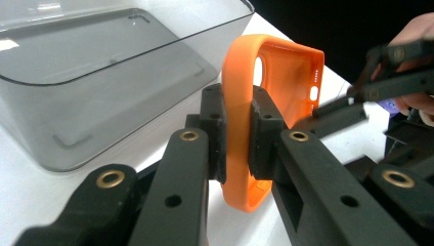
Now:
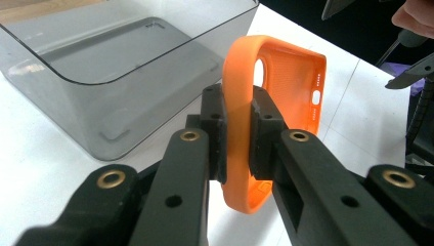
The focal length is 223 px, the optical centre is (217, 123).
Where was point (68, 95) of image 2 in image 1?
[1, 91]
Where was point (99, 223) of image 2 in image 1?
on the gripper
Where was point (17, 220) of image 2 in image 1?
out of view
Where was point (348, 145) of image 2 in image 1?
hidden
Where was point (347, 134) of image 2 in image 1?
hidden
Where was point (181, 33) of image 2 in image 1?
[168, 31]
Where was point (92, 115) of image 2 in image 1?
[38, 119]
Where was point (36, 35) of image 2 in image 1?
out of view
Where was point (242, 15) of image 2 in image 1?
[235, 21]
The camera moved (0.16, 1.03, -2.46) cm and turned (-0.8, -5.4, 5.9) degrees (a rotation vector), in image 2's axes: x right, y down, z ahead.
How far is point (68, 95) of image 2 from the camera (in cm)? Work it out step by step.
In image 1: (1, 91)
Lens distortion: small
Without the rotation = (1, 91) rotated by (0.8, 5.4, -5.9) degrees = (36, 110)
Disparity in x = 36 − 68 = -32 px
Pixels from centre = 36 − 217 = -181 px
Depth = (focal length × move right − pixels from centre × move ahead) / disparity = (223 × 0.16 − (-181) × (-2.46)) / (-32) = (35.68 − 445.26) / (-32) = -409.58 / (-32) = 12.8 cm
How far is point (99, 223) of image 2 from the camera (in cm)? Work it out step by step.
In image 1: it moves with the camera, so can't triangulate
Depth ≈ 4.1 cm
